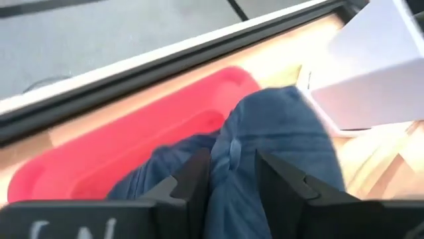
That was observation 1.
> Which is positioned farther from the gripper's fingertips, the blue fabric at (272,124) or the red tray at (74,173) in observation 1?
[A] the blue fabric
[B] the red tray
B
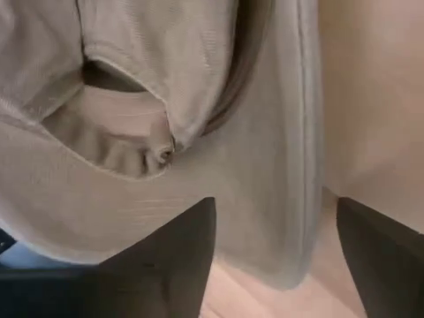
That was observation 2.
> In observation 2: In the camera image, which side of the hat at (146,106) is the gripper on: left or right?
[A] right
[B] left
A
